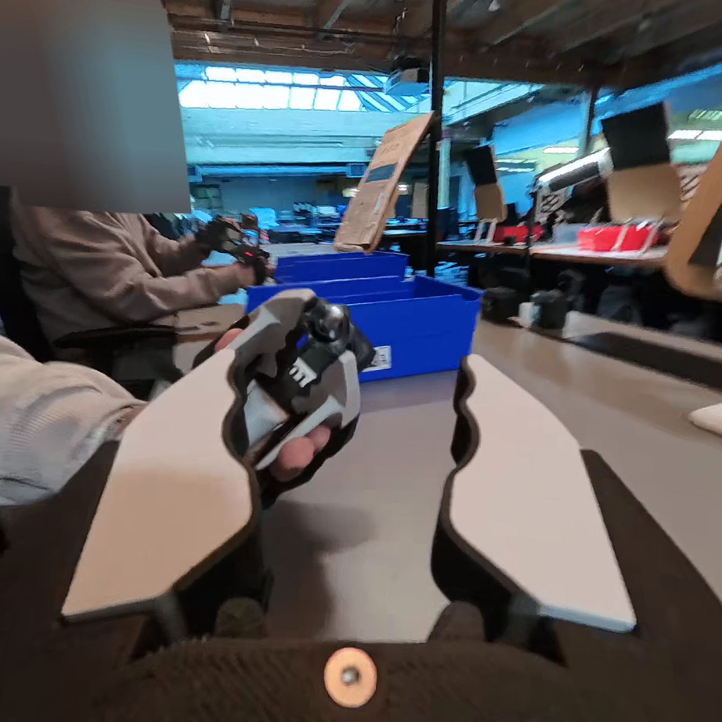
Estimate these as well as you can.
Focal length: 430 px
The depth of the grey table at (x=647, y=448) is 38 centimetres.
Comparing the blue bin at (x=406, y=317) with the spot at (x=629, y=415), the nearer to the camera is the spot at (x=629, y=415).
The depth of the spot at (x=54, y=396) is 31 centimetres.
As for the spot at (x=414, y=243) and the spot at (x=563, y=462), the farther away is the spot at (x=414, y=243).
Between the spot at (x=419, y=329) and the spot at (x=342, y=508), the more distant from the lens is the spot at (x=419, y=329).
